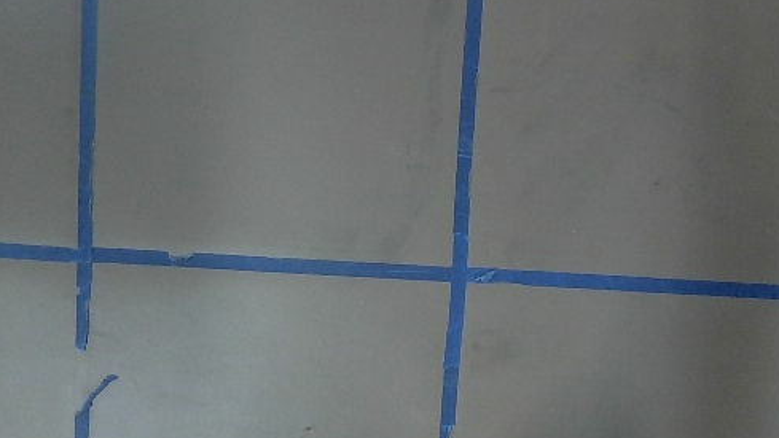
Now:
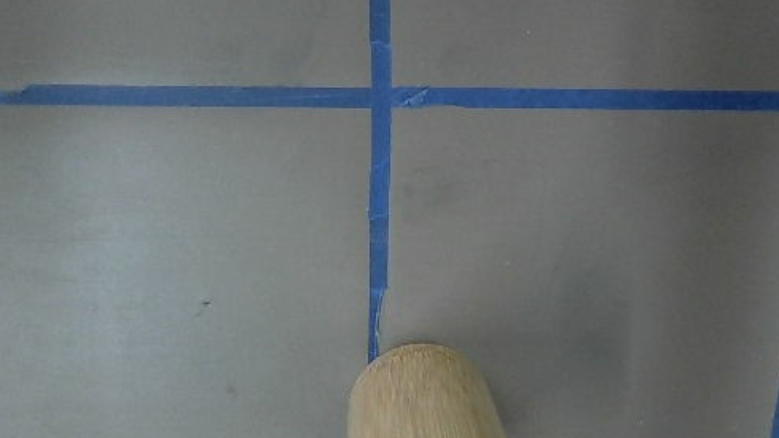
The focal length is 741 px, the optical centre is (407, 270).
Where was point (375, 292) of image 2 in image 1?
[444, 427]
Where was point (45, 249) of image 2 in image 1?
[187, 378]
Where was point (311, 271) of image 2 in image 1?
[394, 407]
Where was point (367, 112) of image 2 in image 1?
[447, 285]
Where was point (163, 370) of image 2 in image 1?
out of view
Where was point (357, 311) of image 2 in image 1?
out of view
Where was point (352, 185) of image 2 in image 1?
[432, 340]
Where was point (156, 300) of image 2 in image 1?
[269, 424]
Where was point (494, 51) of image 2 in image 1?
[547, 245]
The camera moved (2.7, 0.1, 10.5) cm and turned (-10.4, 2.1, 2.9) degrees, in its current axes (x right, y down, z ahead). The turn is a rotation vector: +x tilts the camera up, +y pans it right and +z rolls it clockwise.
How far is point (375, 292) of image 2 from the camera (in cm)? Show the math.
In image 1: (444, 427)
Lens distortion: small
With the camera's turn undone = (444, 427) rotated by (10.4, -2.1, -2.9) degrees = (421, 289)
Disparity in x = 421 - 375 = 46 px
Pixels from centre = 421 - 407 = 14 px
Depth = (focal length × move right - pixels from centre × move ahead) / disparity = (741 × 2.7 - 14 × 10.5) / 46 = (2000.7 - 147) / 46 = 1853.7 / 46 = 40.3 cm
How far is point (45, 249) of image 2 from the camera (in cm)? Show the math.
In image 1: (187, 378)
Lens distortion: small
With the camera's turn undone = (187, 378) rotated by (10.4, -2.1, -2.9) degrees = (162, 255)
Disparity in x = 162 - 45 = 117 px
Pixels from centre = 162 - 407 = -245 px
Depth = (focal length × move right - pixels from centre × move ahead) / disparity = (741 × 2.7 - (-245) × 10.5) / 117 = (2000.7 - (-2572.5)) / 117 = 4573.2 / 117 = 39.1 cm
